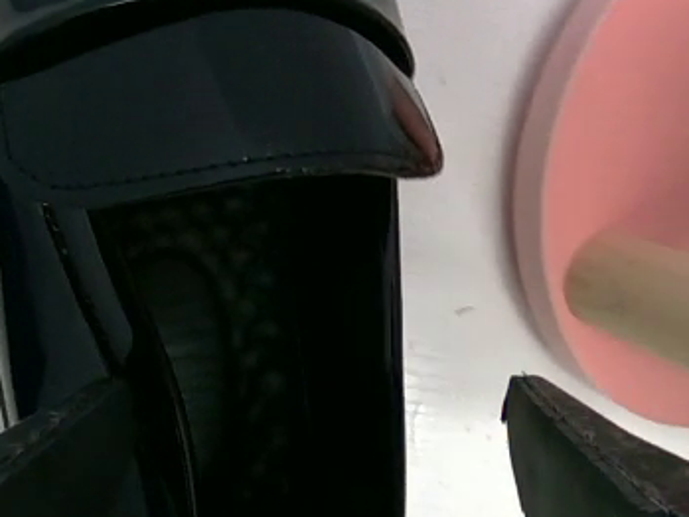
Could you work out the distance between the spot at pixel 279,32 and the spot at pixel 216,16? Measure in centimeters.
1.0cm
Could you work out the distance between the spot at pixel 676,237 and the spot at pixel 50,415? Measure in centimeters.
20.1cm
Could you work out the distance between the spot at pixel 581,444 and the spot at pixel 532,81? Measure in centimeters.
16.4cm
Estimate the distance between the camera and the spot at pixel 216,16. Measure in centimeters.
12.6cm
